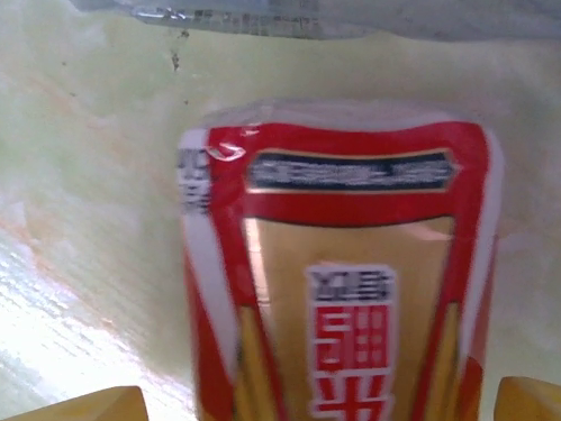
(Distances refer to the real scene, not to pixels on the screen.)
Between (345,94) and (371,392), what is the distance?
0.264ft

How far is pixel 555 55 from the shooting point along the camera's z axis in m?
0.120

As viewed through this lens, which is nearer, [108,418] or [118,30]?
[108,418]

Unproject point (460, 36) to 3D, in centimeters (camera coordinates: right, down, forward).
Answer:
(5.0, -4.8, 12.0)

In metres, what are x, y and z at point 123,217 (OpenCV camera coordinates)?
(-0.043, 0.002, 0.123)

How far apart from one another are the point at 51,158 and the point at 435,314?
106 millimetres

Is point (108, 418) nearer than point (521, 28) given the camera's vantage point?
Yes

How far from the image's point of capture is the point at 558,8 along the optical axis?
0.120m

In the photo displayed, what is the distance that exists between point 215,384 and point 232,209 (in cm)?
3.0

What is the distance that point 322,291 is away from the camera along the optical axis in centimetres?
6.6

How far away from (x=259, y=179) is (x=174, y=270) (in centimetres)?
6.7

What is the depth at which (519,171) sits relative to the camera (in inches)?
4.80

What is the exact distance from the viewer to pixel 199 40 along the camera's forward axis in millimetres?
120

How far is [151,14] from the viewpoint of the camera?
0.119m

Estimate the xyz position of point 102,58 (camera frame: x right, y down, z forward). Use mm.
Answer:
(-46, -40, 120)

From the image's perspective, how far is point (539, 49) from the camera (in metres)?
0.120

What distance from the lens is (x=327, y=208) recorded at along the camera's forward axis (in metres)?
0.065

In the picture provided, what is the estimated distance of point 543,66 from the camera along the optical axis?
0.396 ft

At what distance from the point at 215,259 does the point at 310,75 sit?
70 mm

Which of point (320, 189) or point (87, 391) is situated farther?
point (87, 391)
